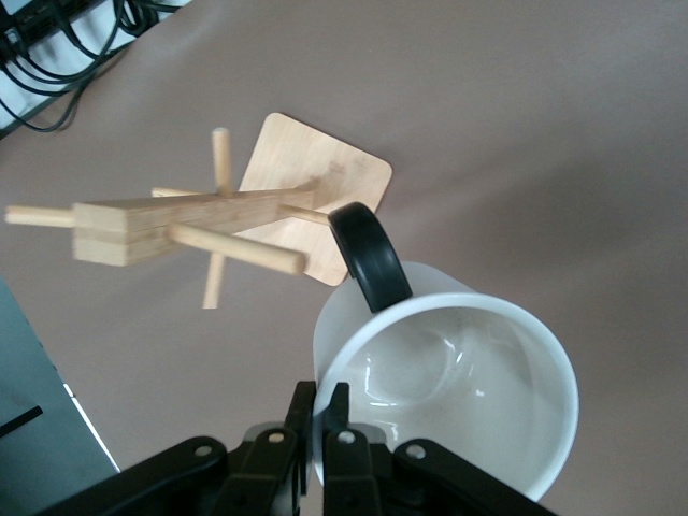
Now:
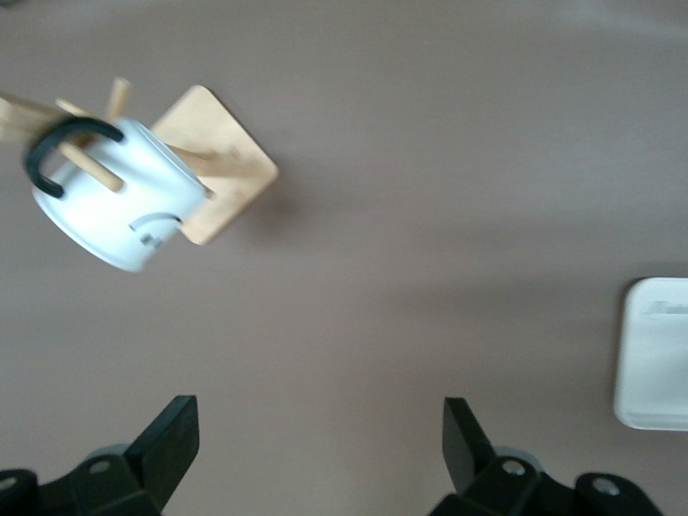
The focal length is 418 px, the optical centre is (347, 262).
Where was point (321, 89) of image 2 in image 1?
[404, 52]
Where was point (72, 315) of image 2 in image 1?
[239, 404]
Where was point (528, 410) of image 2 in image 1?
out of view
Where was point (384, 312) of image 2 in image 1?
[581, 277]
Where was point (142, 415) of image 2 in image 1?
hidden
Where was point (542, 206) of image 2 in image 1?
out of view
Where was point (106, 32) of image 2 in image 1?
[159, 105]
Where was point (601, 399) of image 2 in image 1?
out of view
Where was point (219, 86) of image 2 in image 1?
[291, 104]
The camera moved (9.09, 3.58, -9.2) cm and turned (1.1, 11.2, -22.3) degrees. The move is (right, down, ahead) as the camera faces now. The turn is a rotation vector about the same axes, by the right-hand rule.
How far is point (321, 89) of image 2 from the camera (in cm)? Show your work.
In image 1: (404, 52)
Lens distortion: small
Corrected for the turn = (404, 52) rotated by (-1.1, -11.2, 22.3) degrees = (395, 87)
Parallax in x = 395 - 321 = 74 px
Pixels from centre = 395 - 347 = 48 px
Depth = (focal length × move right - pixels from centre × move ahead) / parallax = (418 × 9.09 - 48 × (-9.2)) / 74 = (3799.62 - (-441.6)) / 74 = 4241.22 / 74 = 57.3 cm
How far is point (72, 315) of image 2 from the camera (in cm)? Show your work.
In image 1: (239, 404)
Lens distortion: small
Corrected for the turn = (239, 404) rotated by (-1.1, -11.2, 22.3) degrees = (93, 352)
Parallax in y = 352 - 315 = 37 px
Pixels from centre = 352 - 262 = 90 px
Depth = (focal length × move down - pixels from centre × move ahead) / parallax = (418 × 3.58 - 90 × (-9.2)) / 37 = (1496.44 - (-828)) / 37 = 2324.44 / 37 = 62.8 cm
